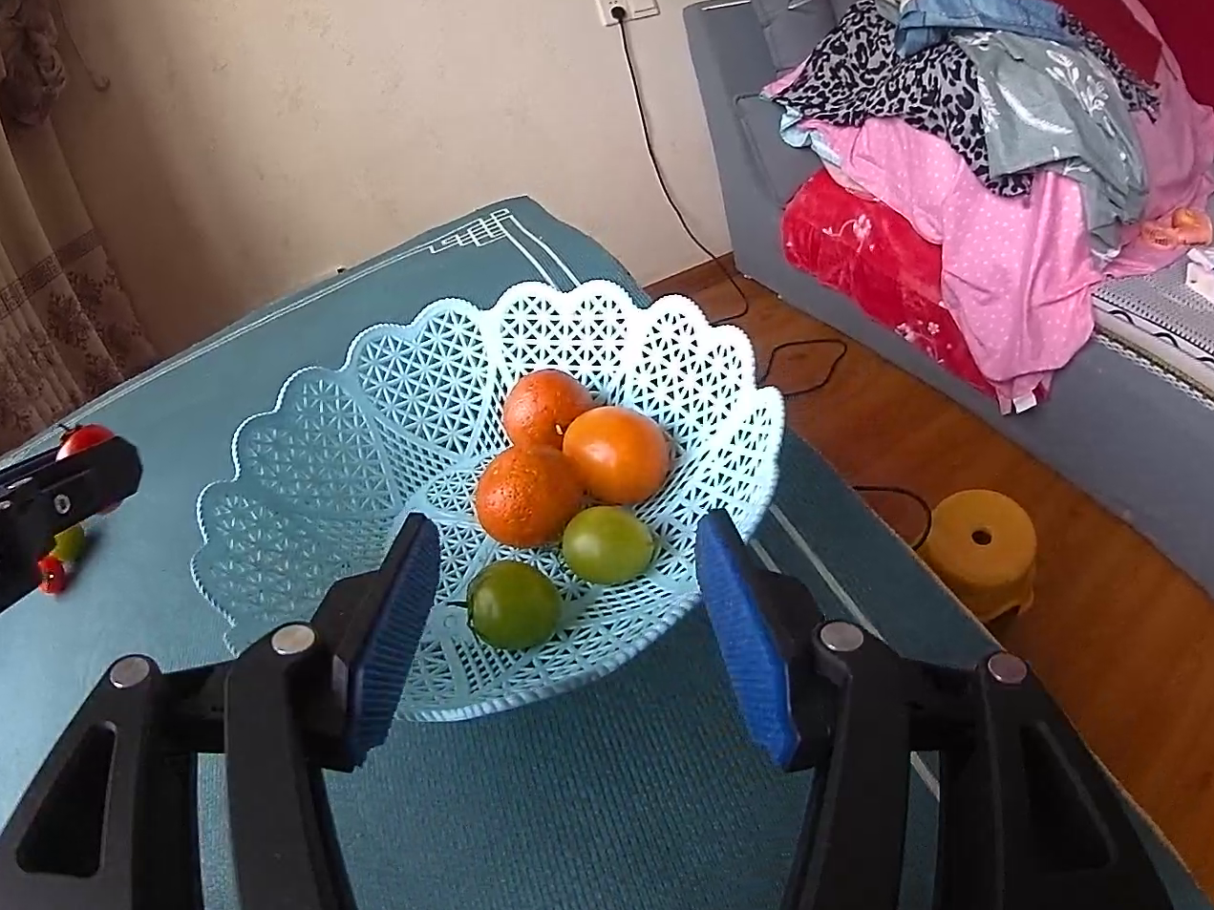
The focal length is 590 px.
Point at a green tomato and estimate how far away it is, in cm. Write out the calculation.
Pixel: (607, 546)
Opposite edges: (576, 516), (636, 576)
Span in pixels = √((636 - 576)² + (576 - 516)²) = 85 px
True span ≈ 2.8 cm
Distance = focal length · true span / span in pixels = 590 · 2.8 / 85 = 19.4 cm
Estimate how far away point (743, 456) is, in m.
0.187
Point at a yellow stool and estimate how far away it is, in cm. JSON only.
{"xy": [979, 546], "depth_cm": 68.7}
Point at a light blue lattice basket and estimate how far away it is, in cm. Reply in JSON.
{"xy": [379, 438], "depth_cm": 26.7}
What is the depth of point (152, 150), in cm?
112.4
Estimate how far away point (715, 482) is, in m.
0.194
